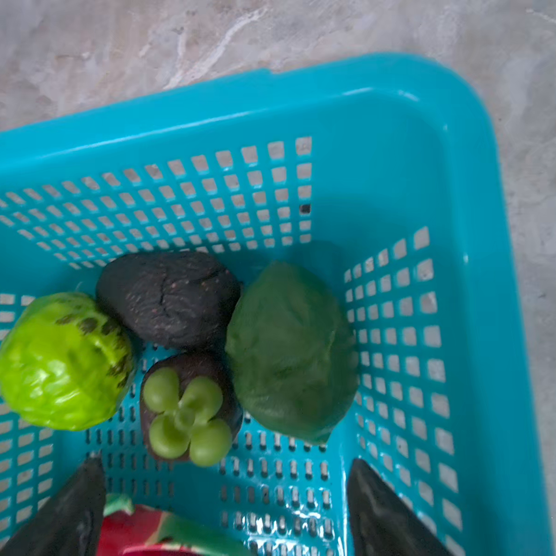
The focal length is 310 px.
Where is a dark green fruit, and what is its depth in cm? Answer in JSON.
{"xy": [292, 352], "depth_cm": 14.0}
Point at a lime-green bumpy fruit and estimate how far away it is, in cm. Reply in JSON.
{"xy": [63, 360], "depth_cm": 16.0}
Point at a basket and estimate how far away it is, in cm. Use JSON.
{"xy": [183, 121], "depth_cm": 11.4}
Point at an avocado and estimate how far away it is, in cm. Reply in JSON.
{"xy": [168, 299], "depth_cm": 17.3}
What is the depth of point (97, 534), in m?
0.088
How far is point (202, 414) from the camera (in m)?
0.153
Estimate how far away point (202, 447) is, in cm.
14.9
